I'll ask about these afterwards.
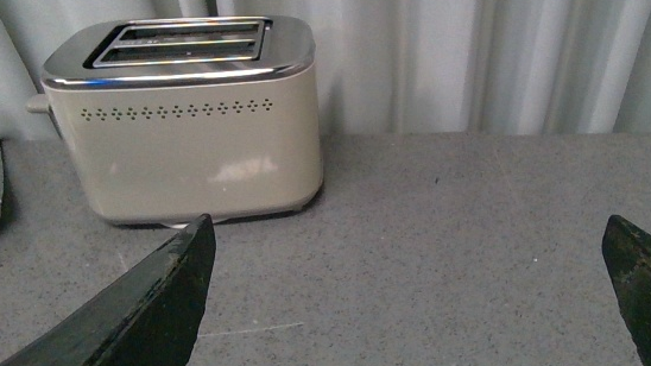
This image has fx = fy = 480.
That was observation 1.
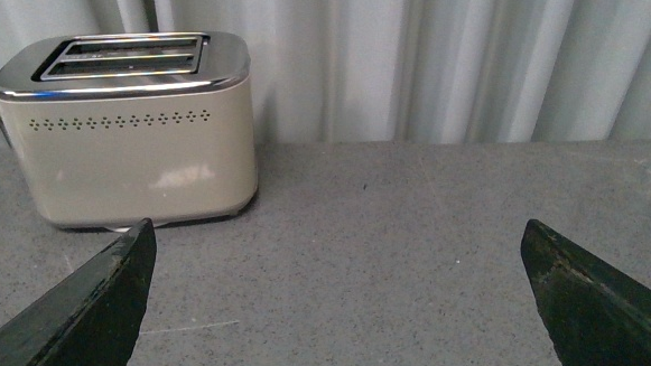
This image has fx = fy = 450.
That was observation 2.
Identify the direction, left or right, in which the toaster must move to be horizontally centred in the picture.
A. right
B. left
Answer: A
